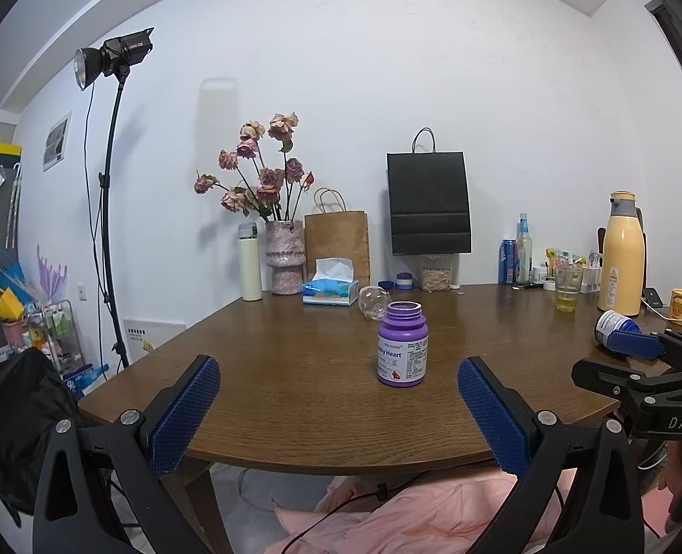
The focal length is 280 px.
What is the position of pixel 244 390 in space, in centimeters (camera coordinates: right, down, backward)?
(-12.3, 14.5, -32.5)

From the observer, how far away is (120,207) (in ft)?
3.294

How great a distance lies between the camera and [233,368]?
0.384 m

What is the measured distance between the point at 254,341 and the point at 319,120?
0.801m

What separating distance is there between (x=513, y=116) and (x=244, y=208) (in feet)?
3.558

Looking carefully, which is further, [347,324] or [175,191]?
[175,191]

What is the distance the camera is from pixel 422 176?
80.1cm

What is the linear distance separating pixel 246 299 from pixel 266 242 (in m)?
0.196

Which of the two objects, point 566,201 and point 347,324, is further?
point 566,201

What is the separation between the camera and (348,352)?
1.455ft

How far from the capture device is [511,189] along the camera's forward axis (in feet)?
2.928

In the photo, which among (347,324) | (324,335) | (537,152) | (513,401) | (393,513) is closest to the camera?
(513,401)

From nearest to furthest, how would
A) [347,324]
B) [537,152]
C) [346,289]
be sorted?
[347,324] → [346,289] → [537,152]

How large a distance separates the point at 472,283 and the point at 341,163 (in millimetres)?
642

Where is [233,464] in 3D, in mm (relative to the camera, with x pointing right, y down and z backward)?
(-99, 173, -204)

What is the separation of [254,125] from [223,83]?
0.463 meters

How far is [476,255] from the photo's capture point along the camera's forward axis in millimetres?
947

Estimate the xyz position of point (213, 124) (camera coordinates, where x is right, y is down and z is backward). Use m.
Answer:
(-0.509, -0.613, -0.927)

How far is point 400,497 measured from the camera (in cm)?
21.3

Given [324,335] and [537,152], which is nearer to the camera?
[324,335]

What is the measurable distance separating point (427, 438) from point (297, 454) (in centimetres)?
12.2

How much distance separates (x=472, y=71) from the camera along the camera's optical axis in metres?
0.819

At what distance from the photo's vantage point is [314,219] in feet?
3.027
